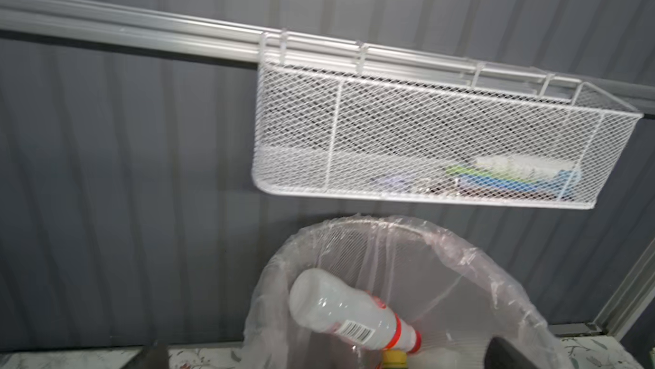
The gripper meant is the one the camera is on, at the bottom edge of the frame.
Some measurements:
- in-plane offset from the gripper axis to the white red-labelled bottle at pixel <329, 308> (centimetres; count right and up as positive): 1, -17
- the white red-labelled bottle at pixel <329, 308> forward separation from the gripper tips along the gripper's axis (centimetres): 17
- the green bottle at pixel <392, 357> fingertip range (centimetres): 34
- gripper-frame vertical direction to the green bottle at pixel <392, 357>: down
